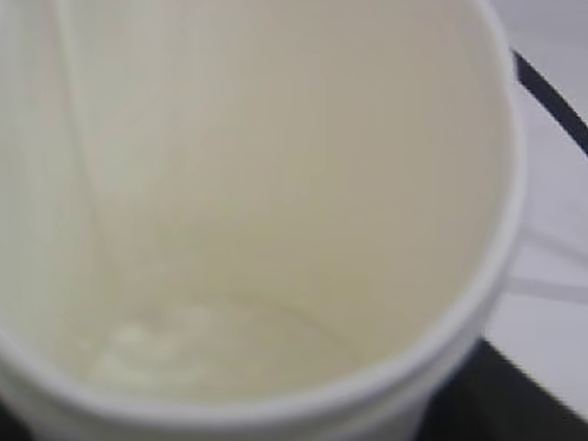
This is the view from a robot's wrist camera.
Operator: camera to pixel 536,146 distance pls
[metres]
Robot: Approx. 0.305 m
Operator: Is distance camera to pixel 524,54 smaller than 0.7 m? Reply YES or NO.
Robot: YES
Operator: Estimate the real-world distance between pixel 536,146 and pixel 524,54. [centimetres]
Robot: Approx. 5.4 cm
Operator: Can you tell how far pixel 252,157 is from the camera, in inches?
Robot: Approx. 5.4 in
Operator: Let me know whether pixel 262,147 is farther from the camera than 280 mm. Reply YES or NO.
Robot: NO
